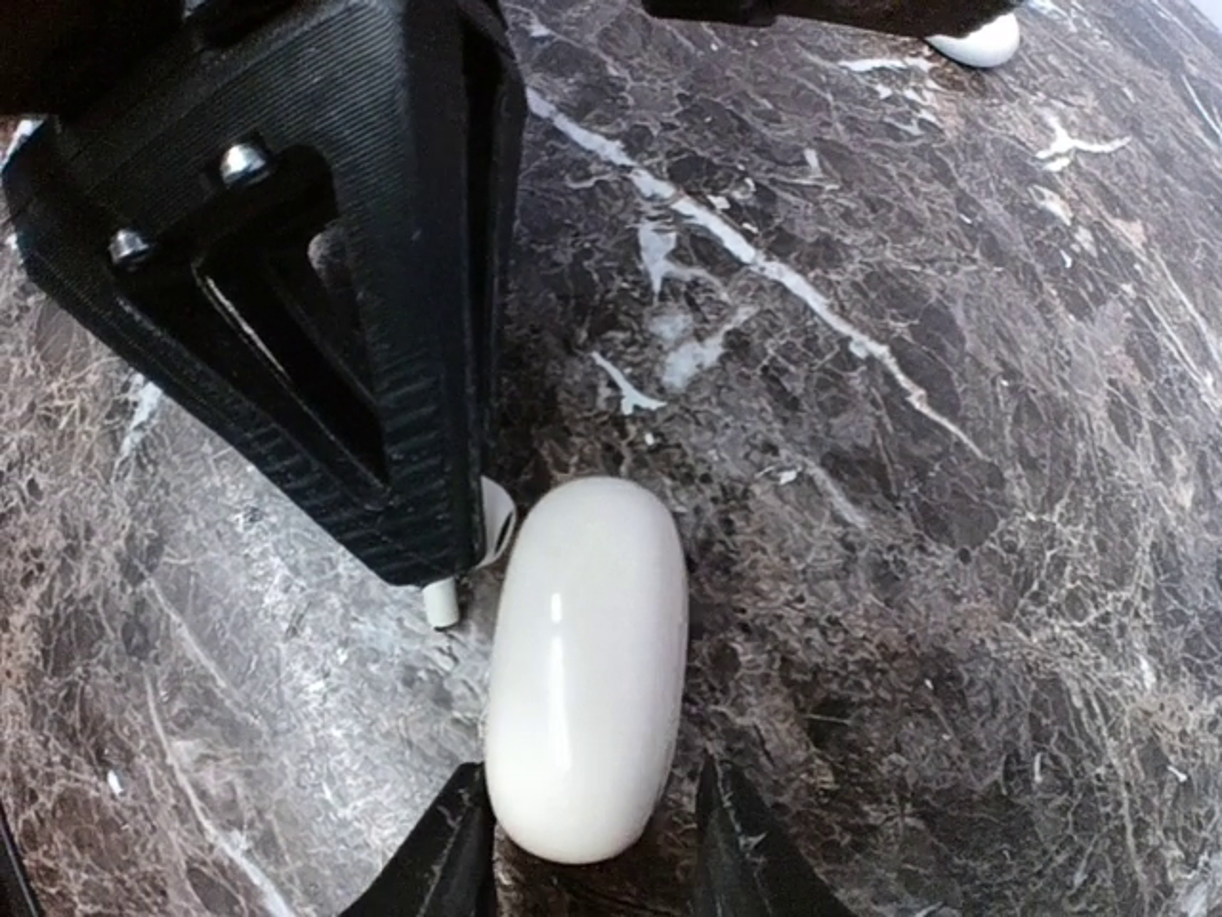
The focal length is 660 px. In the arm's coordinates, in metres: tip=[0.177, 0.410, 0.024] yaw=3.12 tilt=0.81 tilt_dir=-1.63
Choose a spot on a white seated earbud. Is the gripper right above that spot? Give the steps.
White seated earbud: pixel (592, 625)
Spot straight below the gripper: (595, 792)
Error right in the picture ~ -0.002 m
Error up in the picture ~ 0.024 m
Picture right, in the arm's axes = (cos(yaw), sin(yaw)) = (cos(3.12), sin(3.12)) = (-1.000, 0.022)
Picture up, in the arm's axes = (-sin(yaw), cos(yaw)) = (-0.022, -1.000)
Move = error right * picture right + error up * picture up = -0.002 * (-1.000, 0.022) + 0.024 * (-0.022, -1.000) = (0.001, -0.024) m
Target = tip + move = (0.177, 0.410) + (0.001, -0.024) = (0.178, 0.386) m
Distance to move = sqrt(0.001**2 + (-0.024)**2) = 0.024 m
Lined up (within 0.02 m)? 0.024 >= 0.02, so no
